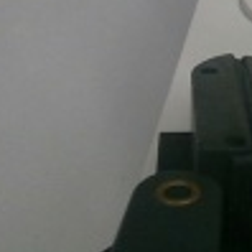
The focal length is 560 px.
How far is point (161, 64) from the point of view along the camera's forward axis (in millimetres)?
156

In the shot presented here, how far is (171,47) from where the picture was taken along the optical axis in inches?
6.24

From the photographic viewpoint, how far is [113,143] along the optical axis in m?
0.148

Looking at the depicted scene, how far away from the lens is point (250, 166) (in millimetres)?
71

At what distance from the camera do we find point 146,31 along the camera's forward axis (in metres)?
0.160

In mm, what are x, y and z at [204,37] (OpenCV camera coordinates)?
(18, -20, 124)

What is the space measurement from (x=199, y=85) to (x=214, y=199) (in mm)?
28

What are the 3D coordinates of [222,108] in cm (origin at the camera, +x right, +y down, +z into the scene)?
(1.5, -0.3, 8.2)

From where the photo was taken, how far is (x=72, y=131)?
0.488ft

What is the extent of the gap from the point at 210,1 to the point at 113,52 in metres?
0.039

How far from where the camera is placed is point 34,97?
152mm

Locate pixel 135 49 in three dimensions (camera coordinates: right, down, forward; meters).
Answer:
(0.003, -0.022, 0.158)

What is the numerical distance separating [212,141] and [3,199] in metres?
0.081

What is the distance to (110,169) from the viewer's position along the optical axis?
145mm

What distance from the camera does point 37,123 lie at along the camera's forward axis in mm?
150

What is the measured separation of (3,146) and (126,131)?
32mm
